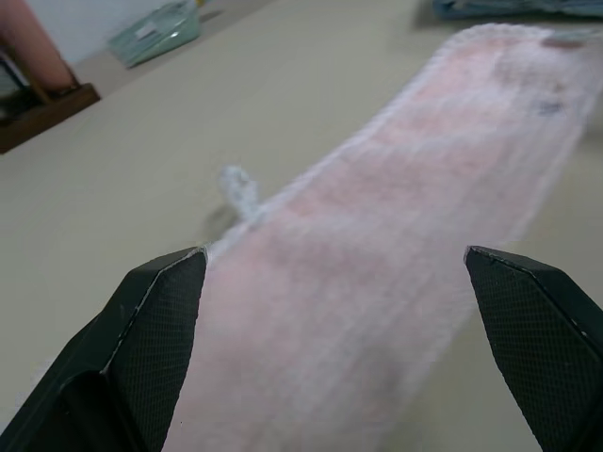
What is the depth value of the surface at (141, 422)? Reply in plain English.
The depth of the surface at (141, 422) is 6.2 cm.
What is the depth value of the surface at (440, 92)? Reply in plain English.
The depth of the surface at (440, 92) is 26.7 cm.
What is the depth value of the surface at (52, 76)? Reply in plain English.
The depth of the surface at (52, 76) is 40.1 cm.
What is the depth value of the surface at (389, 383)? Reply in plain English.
The depth of the surface at (389, 383) is 13.4 cm.
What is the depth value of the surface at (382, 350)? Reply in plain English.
The depth of the surface at (382, 350) is 14.3 cm.
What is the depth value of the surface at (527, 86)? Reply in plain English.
The depth of the surface at (527, 86) is 25.0 cm.
